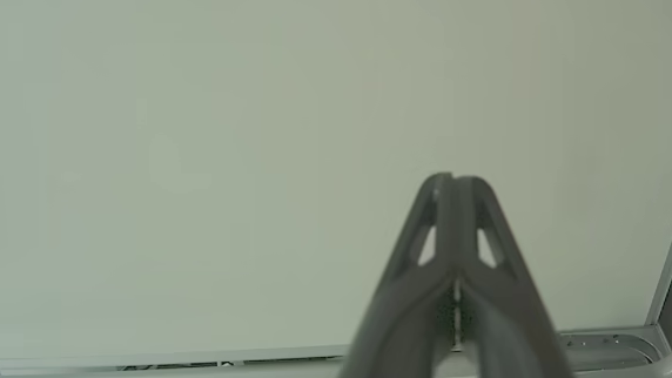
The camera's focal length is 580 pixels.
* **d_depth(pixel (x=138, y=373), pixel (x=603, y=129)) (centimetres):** 22
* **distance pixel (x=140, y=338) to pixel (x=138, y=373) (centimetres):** 5
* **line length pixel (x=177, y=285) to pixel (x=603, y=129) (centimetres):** 62
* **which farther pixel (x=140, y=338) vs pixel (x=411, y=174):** pixel (x=140, y=338)
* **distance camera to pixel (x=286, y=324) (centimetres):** 90
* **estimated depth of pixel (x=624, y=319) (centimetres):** 89
